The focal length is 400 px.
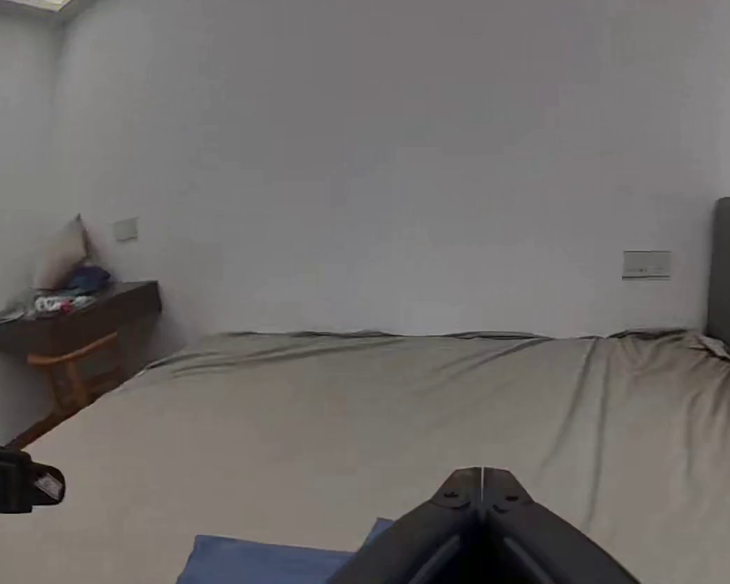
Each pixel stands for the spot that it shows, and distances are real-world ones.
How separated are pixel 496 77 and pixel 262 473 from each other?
126.2cm

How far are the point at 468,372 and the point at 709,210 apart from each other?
3.268 feet

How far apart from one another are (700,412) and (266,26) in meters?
1.849

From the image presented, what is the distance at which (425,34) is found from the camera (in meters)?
1.151

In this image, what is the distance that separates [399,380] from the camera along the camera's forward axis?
106.9 centimetres

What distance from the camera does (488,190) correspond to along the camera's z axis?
1.207m

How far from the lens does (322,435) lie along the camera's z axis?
843 mm

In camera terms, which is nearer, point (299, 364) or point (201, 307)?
point (299, 364)

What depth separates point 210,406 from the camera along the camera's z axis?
1028mm

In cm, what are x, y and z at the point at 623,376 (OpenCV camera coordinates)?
(66.9, 22.7, 87.6)

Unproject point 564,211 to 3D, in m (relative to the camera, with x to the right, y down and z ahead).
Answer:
(0.625, -0.268, 1.142)

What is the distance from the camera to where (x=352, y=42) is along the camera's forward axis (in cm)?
123.0

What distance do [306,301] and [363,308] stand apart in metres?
0.228

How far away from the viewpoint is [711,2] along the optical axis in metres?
0.769

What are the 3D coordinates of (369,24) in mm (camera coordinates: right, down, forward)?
(-45, -917, 1198)

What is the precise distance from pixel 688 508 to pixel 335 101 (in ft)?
4.816

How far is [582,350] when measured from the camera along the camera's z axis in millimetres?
1088

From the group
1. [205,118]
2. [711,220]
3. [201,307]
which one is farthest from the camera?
[201,307]

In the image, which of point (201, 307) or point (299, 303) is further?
point (201, 307)

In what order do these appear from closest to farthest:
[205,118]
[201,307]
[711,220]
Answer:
[711,220] → [205,118] → [201,307]

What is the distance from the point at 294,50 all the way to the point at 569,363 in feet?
4.632

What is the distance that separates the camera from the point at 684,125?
0.934 m

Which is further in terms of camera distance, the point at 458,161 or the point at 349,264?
the point at 349,264
